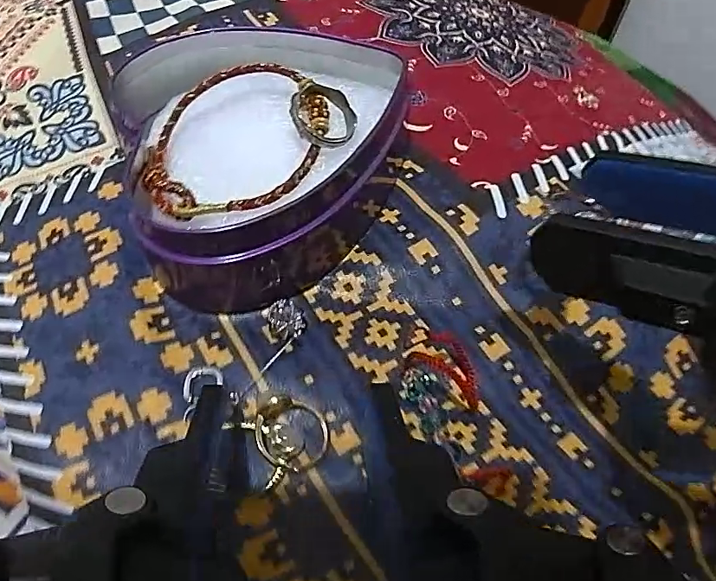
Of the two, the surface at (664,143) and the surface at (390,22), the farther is the surface at (390,22).
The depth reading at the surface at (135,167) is 145 mm.
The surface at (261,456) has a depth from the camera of 125 mm.
